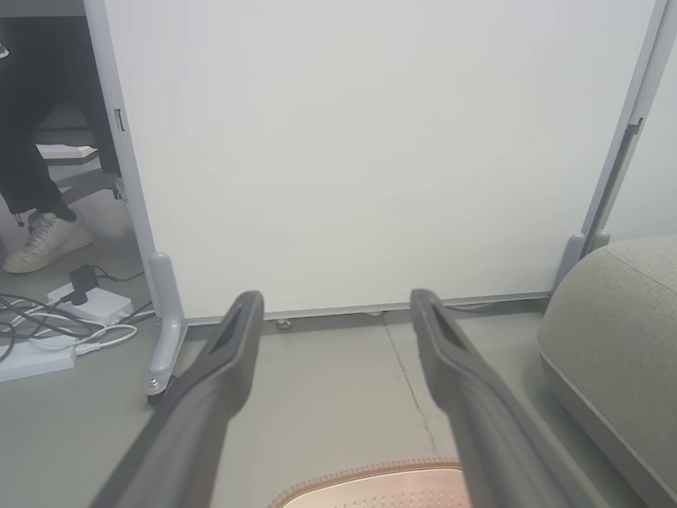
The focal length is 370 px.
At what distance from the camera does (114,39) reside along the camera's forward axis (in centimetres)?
51.2

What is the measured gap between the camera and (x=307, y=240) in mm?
731

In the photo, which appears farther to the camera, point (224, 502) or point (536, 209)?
point (536, 209)

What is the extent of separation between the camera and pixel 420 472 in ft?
1.392

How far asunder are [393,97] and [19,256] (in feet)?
3.734

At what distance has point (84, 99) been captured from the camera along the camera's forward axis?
0.947 metres

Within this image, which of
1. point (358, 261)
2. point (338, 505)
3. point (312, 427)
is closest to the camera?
point (338, 505)

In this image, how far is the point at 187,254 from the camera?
0.700 m

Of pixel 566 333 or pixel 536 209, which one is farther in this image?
pixel 536 209

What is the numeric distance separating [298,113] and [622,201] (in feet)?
2.504

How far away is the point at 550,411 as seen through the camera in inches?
26.09

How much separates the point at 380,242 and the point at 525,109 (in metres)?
0.373

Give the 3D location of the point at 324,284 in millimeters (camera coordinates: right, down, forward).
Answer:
(-29, 66, 791)

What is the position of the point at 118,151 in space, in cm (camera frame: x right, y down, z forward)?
(-35.6, -16.6, 59.0)

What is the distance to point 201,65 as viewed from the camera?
54.8 cm

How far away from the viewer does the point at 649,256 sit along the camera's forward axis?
0.509 meters

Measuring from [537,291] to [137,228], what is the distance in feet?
2.987

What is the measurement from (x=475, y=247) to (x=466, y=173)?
0.592ft

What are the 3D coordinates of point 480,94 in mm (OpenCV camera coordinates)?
(254, -285, 650)

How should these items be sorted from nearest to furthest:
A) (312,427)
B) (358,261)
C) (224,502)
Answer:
(224,502) < (312,427) < (358,261)

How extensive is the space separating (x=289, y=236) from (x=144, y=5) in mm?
421

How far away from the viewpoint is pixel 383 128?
0.649 m
